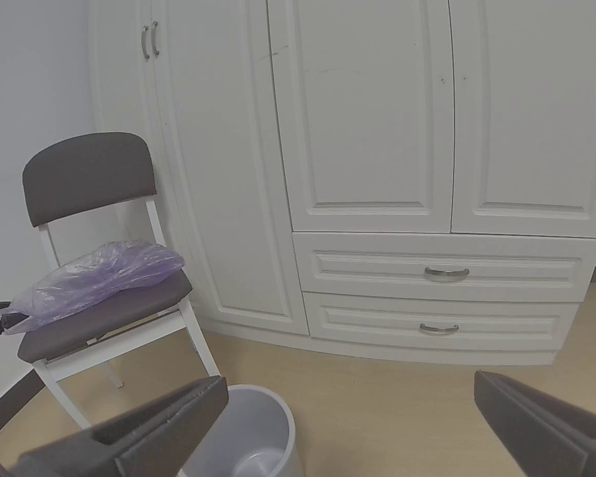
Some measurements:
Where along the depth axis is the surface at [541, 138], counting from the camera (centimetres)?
39.5
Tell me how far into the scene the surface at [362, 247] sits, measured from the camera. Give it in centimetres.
65.0
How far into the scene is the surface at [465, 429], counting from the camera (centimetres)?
49.2
